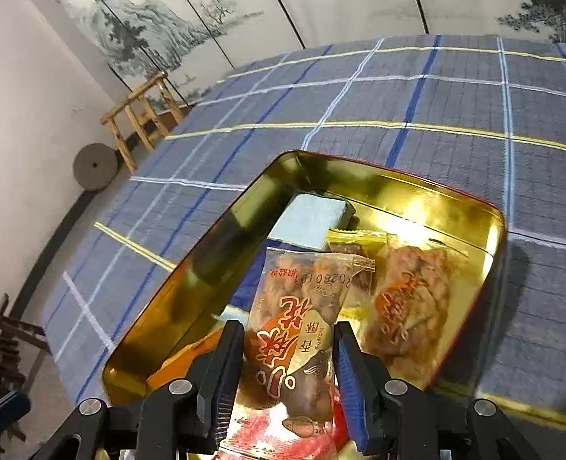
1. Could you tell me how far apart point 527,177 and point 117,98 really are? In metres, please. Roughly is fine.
Just about 3.38 metres.
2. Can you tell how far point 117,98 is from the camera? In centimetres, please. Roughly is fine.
263 centimetres.
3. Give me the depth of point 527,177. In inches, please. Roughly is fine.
The depth is 7 inches.
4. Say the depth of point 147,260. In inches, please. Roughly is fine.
13 inches or so.
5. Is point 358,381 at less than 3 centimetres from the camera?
Nope.
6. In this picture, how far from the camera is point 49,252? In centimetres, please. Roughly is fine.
I'd estimate 238 centimetres.
